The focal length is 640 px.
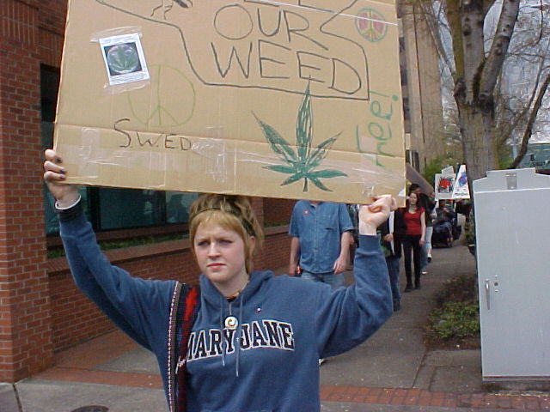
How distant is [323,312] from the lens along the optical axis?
2096 mm

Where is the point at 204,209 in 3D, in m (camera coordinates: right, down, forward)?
(-0.24, 0.01, 2.16)

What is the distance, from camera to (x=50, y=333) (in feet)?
21.6

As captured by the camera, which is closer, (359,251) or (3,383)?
(359,251)

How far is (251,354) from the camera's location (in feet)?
6.64

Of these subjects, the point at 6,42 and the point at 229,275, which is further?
the point at 6,42

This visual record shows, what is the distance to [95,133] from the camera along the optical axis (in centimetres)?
209

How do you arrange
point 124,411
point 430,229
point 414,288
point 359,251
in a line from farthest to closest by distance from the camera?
point 430,229 → point 414,288 → point 124,411 → point 359,251

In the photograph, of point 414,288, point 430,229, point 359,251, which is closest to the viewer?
point 359,251

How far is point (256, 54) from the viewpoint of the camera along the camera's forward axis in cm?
223

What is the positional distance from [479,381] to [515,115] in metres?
10.7

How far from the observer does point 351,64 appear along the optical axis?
2.29 m

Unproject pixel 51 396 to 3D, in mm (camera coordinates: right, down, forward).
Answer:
(-2037, 1746, 5801)

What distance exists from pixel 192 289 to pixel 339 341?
0.54m

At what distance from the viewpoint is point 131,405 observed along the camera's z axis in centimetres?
552

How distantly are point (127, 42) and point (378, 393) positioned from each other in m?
4.34

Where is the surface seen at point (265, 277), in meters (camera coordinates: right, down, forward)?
(-0.03, 0.25, 2.21)

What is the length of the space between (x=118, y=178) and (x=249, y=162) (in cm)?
44

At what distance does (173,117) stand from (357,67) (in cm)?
69

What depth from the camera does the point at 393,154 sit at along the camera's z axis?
7.43 ft

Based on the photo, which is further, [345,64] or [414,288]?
[414,288]

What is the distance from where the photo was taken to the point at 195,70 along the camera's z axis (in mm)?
2186

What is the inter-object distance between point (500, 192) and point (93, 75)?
4.30 m
